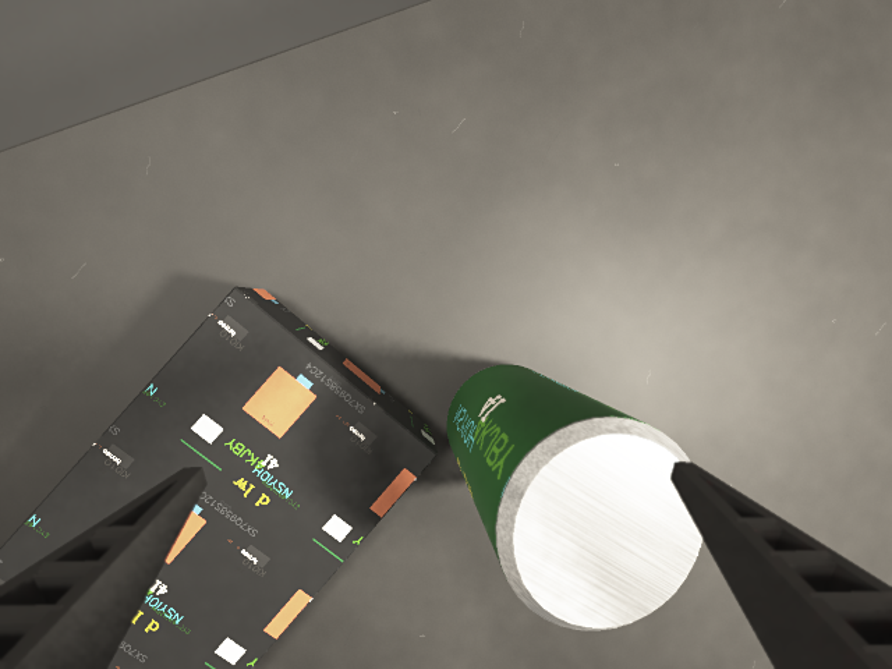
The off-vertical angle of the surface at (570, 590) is 90°.
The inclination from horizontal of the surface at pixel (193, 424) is 0°.
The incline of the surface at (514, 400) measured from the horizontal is 90°.
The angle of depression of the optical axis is 82°.
